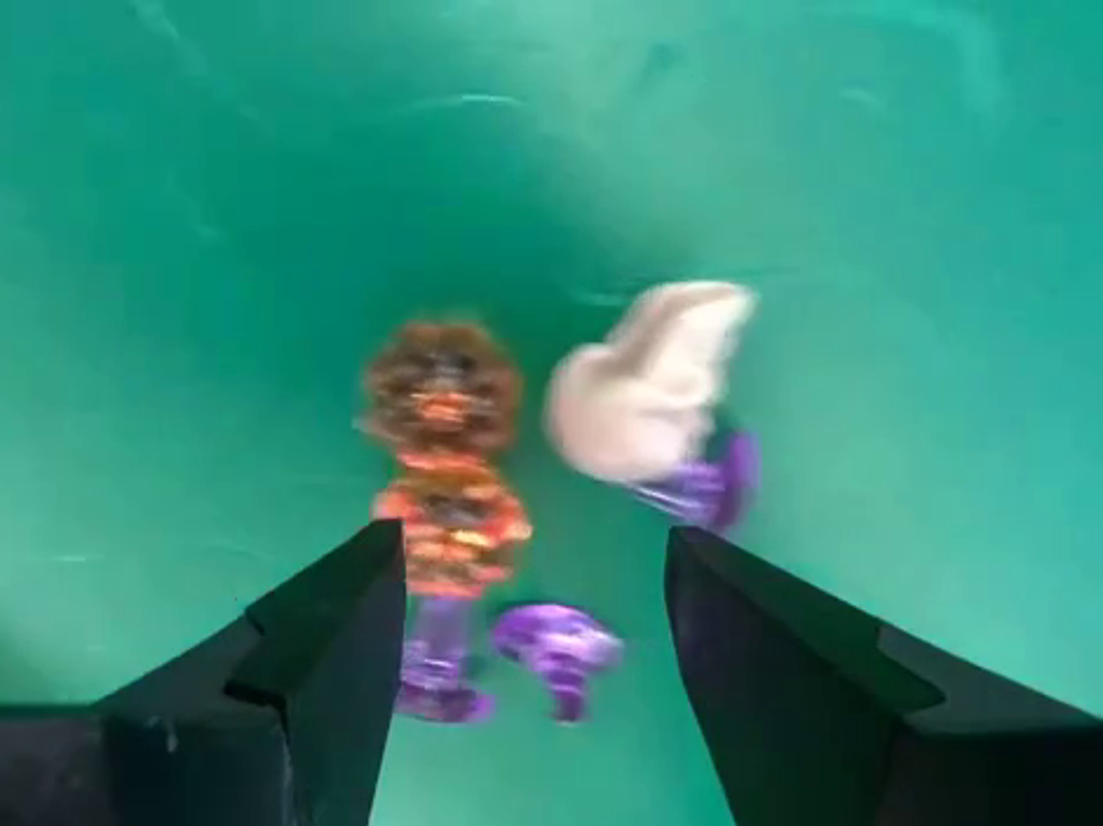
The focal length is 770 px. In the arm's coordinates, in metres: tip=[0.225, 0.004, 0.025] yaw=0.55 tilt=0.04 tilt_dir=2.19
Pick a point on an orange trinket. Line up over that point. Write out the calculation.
Orange trinket: pixel (444, 458)
Where the gripper would land: (534, 511)
Offset right in the image: about -0.014 m
Offset up in the image: about 0.012 m
Image right, in the arm's axes = (cos(yaw), sin(yaw)) = (cos(0.55), sin(0.55)) = (0.853, 0.523)
Image up, in the arm's axes = (-sin(yaw), cos(yaw)) = (-0.523, 0.853)
Move = offset right * image right + offset up * image up = -0.014 * (0.853, 0.523) + 0.012 * (-0.523, 0.853) = (-0.018, 0.003) m
New position = tip + move = (0.225, 0.004) + (-0.018, 0.003) = (0.207, 0.007) m
Distance to move = sqrt((-0.018)^2 + 0.003^2) = 0.018 m
Lined up before the move (within 0.02 m)? 0.018 < 0.02, so yes
